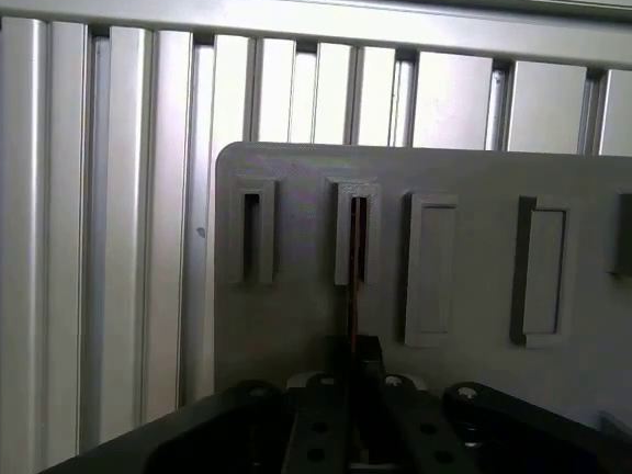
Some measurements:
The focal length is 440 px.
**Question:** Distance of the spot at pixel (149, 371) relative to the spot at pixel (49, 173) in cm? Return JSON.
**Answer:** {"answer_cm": 8.8}

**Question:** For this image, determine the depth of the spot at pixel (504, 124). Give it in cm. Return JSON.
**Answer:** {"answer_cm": 17.6}

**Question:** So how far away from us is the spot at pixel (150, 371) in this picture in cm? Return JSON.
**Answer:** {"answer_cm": 17.7}

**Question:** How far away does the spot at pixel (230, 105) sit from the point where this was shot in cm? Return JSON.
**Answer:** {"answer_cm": 16.9}

